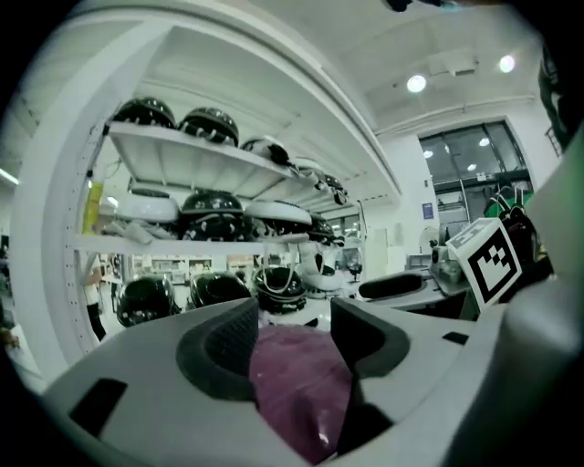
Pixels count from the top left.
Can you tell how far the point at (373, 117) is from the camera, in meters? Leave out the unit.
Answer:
3.25
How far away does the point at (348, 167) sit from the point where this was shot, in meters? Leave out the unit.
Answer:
2.50
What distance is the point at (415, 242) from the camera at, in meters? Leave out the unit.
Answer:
3.16
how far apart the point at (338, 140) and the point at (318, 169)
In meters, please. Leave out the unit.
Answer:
0.96
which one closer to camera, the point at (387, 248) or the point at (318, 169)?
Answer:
point at (318, 169)
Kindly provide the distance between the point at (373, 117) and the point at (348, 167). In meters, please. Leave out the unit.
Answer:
2.84
